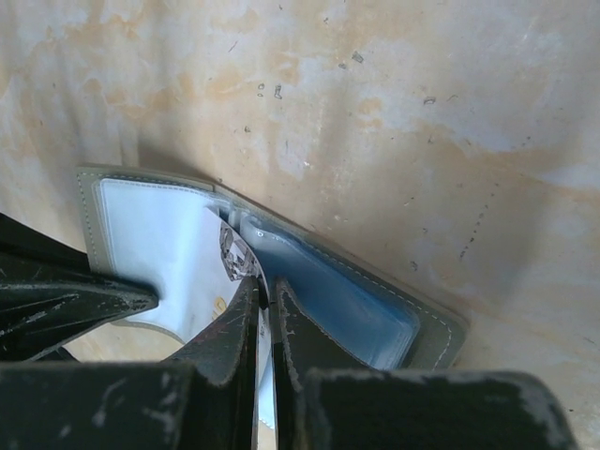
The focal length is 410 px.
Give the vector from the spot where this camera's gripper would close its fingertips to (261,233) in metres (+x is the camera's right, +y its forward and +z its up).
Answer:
(-0.003, 0.001, 0.018)

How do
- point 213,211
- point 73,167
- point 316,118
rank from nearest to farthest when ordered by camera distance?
point 316,118
point 213,211
point 73,167

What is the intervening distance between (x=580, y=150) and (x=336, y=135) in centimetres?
6.0

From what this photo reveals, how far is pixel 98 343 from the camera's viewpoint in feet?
0.993

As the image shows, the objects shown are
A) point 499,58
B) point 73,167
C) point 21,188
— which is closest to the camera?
point 499,58

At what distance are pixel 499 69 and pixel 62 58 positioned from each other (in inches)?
7.45

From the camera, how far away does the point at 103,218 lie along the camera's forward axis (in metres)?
0.168

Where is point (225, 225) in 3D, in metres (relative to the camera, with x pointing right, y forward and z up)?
(-0.029, 0.157, 0.000)

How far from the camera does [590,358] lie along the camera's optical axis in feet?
0.341

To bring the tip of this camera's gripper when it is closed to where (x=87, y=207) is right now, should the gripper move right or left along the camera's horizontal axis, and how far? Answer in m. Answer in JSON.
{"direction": "left", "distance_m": 0.077}

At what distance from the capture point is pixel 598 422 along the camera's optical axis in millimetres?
109

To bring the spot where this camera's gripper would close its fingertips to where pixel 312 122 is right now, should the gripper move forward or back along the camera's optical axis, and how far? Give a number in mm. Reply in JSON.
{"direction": "back", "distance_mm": 25}

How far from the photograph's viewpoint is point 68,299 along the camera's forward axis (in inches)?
7.15

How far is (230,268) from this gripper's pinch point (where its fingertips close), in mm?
23

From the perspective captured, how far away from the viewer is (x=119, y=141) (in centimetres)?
18.4

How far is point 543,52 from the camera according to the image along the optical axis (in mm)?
86

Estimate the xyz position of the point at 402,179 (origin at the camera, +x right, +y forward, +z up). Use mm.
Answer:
(28, 114, 13)

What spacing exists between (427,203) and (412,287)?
0.091ft

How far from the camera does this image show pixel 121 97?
0.172 meters

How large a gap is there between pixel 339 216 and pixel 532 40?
0.220 feet

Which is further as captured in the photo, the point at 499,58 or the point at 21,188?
the point at 21,188

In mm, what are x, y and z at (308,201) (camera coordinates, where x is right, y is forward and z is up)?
(3, 135, 8)

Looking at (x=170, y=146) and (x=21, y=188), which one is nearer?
(x=170, y=146)

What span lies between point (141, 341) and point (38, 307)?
0.086 metres

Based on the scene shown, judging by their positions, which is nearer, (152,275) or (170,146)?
(170,146)

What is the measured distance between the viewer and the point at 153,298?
193mm
